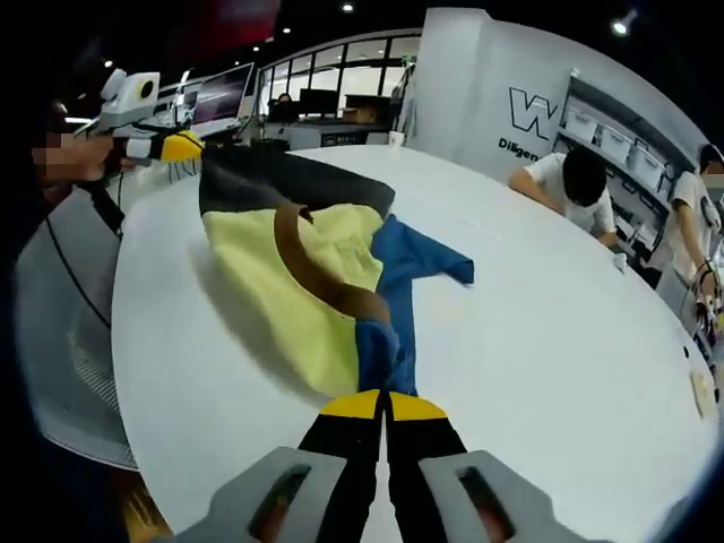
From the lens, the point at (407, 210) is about 31.7 centimeters away.
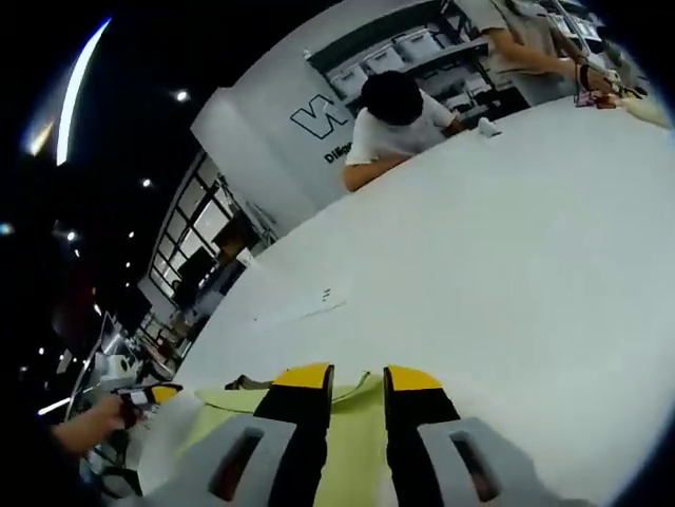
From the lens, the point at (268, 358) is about 29.8 centimeters away.
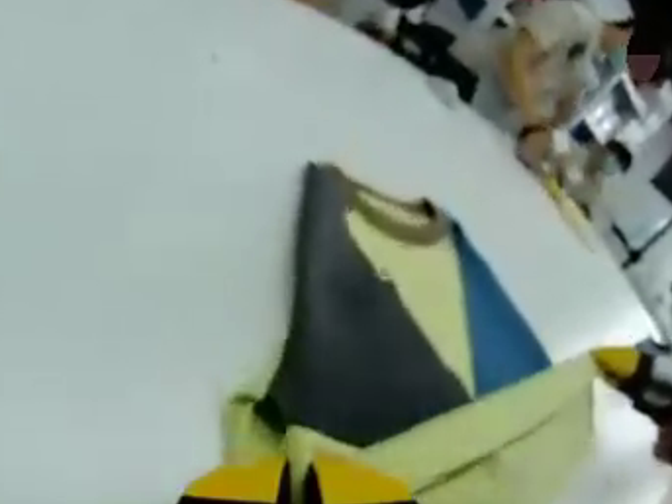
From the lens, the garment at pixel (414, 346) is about 26.0 centimeters away.
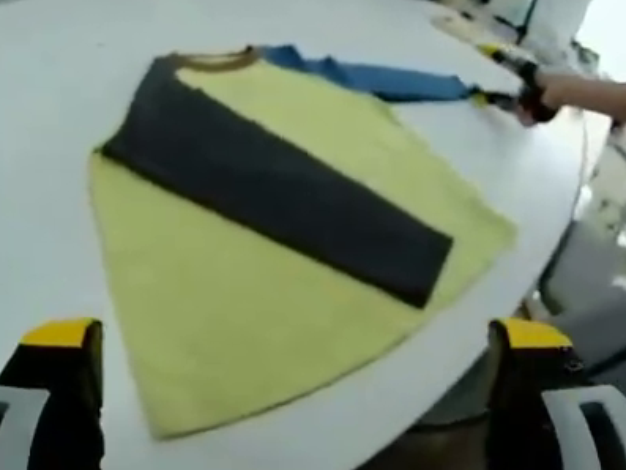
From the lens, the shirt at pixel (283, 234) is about 26.0 centimeters away.
